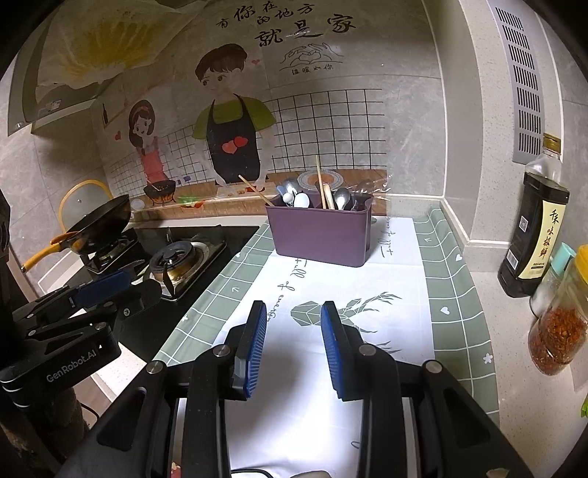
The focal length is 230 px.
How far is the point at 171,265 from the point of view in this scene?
17.05 inches

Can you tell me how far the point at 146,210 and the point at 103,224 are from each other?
1.069 ft

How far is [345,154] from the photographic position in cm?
49.0

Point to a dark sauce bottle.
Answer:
(533, 235)

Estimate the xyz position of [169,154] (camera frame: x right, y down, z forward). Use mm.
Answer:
(-421, -325, 643)

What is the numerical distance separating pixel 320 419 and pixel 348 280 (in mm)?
228

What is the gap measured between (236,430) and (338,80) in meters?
0.630

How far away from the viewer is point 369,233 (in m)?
0.410

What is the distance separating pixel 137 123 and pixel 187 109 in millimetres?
279

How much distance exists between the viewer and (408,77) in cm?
33.2

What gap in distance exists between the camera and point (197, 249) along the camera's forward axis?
523 millimetres

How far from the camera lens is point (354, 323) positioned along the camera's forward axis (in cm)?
29.5

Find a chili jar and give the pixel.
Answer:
(562, 331)

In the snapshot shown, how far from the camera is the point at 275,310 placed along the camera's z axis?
1.118ft

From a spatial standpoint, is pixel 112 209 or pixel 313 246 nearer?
pixel 313 246

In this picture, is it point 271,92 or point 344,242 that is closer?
point 344,242

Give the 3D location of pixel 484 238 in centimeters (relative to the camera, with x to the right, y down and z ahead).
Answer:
(33.5, -1.9, 29.1)

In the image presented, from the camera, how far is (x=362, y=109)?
1.359 ft

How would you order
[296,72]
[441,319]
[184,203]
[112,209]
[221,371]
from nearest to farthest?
[221,371] < [441,319] < [296,72] < [112,209] < [184,203]
